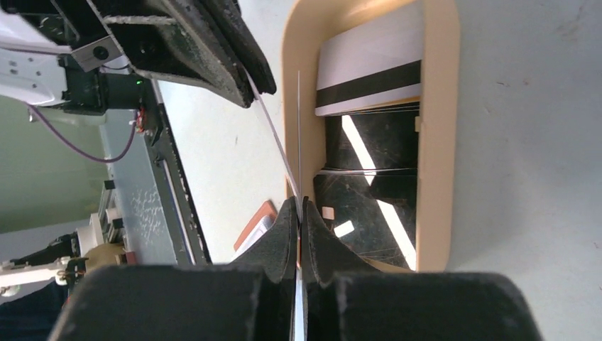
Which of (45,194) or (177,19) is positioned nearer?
(177,19)

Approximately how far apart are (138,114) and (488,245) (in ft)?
1.955

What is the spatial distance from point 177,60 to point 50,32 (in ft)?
0.590

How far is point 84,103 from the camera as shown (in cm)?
47.5

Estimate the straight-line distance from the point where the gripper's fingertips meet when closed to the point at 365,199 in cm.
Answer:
5.7

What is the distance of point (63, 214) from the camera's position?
6.020ft

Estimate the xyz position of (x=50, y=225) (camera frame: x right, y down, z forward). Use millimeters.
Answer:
(-1543, 334, 1846)

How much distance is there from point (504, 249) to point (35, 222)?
2.343m

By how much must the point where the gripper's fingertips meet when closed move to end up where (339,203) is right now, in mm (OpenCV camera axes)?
(26, 5, 57)

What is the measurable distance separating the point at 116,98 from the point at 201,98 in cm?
22.6

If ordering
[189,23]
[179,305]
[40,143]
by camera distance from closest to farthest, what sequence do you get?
[179,305] < [189,23] < [40,143]

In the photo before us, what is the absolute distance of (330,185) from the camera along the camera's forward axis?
0.211 metres

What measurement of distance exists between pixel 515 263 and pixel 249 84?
15.4cm

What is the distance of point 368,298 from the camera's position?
3.1cm

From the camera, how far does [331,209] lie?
21.3 cm

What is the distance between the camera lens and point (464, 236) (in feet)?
0.553

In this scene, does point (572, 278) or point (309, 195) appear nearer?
point (572, 278)

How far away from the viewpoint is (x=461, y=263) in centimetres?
17.2

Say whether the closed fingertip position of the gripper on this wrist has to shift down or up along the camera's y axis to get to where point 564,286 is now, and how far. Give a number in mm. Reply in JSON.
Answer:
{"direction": "down", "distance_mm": 36}

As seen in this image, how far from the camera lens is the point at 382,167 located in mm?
184

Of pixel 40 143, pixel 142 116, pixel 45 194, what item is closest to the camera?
pixel 142 116

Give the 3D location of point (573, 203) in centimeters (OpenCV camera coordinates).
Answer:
(11.8, 1.4, 13.2)

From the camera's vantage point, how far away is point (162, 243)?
593mm

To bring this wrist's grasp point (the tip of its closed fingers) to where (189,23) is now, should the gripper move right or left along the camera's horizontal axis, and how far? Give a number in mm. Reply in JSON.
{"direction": "left", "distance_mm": 32}

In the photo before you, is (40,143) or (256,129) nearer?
(256,129)

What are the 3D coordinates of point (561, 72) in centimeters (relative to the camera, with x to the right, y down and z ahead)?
(11.1, -4.2, 13.1)

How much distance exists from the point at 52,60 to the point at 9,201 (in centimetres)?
165.1
